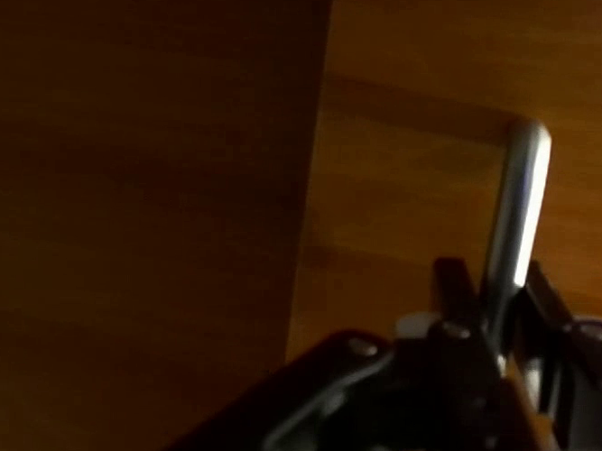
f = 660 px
(1) which one is more distant the spot at x=290, y=368 or the spot at x=102, y=18
Tell me briefly.
Solution: the spot at x=102, y=18
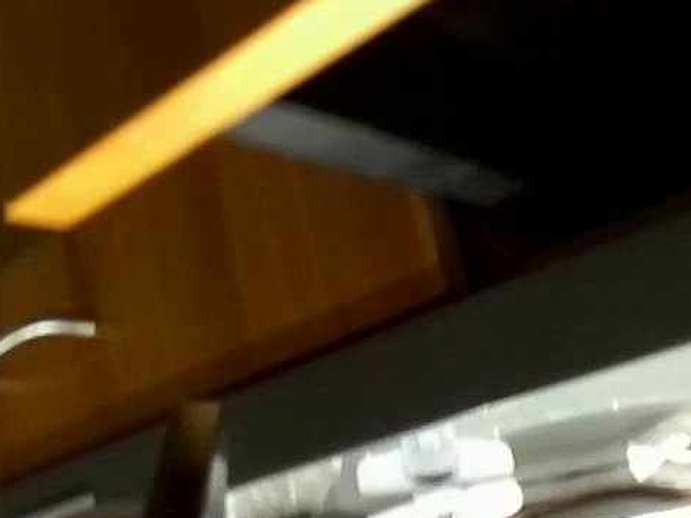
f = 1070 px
(2) which one is more distant the spot at x=297, y=240 or the spot at x=662, y=202
Tell me briefly.
Solution: the spot at x=297, y=240
